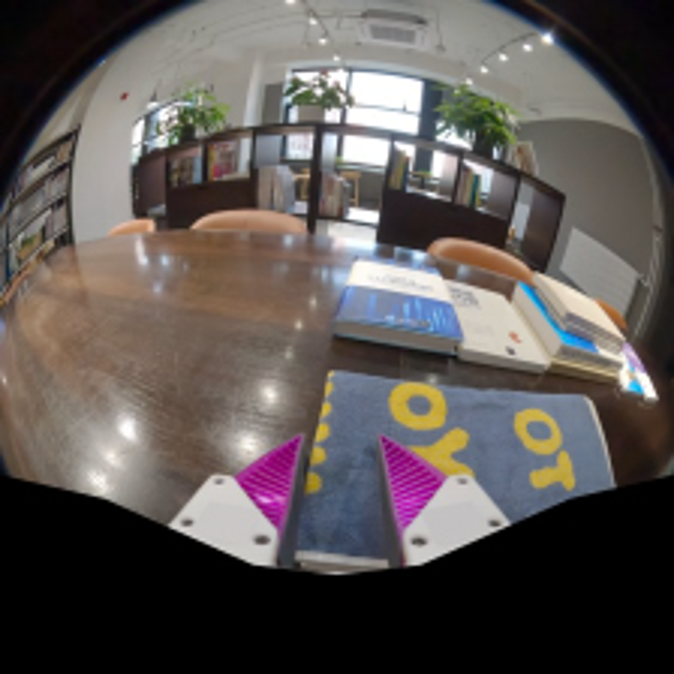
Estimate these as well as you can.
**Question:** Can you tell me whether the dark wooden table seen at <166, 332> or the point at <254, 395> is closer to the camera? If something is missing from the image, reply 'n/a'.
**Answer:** the point at <254, 395>

